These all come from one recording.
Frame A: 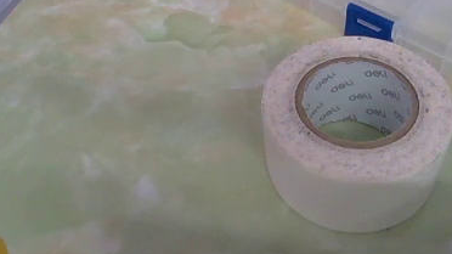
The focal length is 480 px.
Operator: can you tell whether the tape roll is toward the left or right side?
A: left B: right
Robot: B
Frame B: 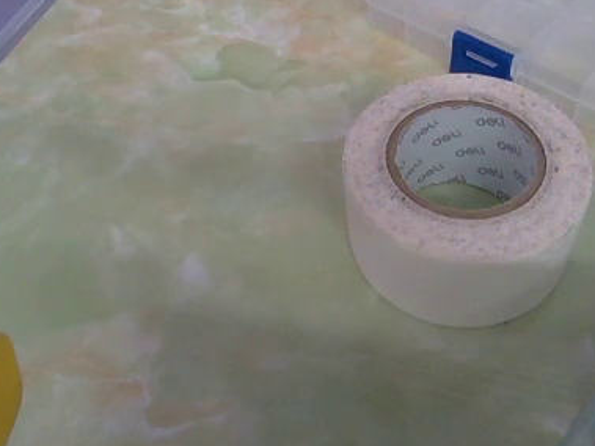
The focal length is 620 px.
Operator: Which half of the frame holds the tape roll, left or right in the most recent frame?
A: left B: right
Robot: B
